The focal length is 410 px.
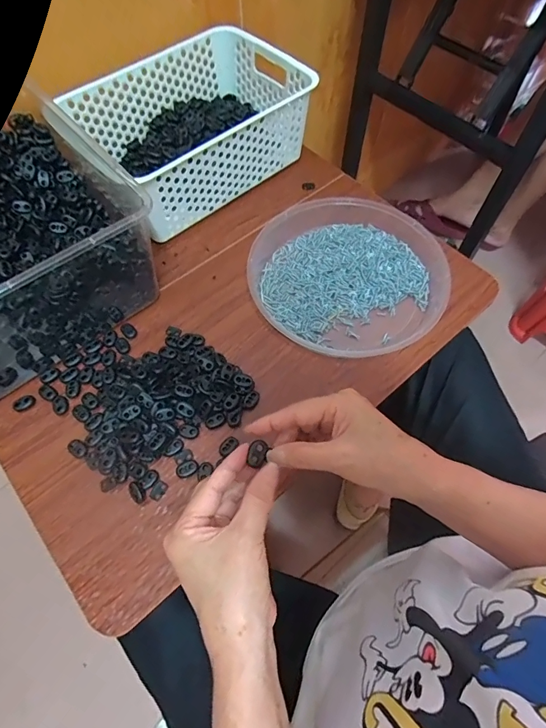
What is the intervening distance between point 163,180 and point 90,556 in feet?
1.329

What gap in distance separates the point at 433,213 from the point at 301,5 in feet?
2.029

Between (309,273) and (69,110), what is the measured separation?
382 millimetres

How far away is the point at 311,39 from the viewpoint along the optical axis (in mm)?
803

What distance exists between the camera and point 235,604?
257 millimetres

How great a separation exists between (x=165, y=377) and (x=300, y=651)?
12.63 inches

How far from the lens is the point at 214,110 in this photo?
65.1 centimetres

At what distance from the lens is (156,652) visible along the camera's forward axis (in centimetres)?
42.4

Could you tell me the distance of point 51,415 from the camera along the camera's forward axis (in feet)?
1.471

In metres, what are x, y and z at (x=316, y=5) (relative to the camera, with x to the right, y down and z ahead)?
(0.079, -0.646, 0.745)

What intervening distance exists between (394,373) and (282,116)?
36.6cm

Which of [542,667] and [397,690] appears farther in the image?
[397,690]

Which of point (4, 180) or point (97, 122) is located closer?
point (4, 180)

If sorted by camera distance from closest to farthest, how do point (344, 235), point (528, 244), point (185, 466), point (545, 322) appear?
point (185, 466), point (344, 235), point (545, 322), point (528, 244)

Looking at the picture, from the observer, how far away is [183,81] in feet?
2.036

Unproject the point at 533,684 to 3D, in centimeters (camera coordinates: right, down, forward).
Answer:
(12.9, 15.9, 20.5)

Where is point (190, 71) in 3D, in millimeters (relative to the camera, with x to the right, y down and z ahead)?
(-124, -439, 620)

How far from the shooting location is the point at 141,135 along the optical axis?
0.623 meters

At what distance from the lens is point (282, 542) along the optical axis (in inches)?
34.63

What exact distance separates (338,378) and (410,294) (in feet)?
0.475

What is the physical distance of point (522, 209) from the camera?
111.2 cm

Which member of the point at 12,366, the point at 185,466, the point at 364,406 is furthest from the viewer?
the point at 12,366

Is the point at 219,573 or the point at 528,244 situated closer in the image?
the point at 219,573
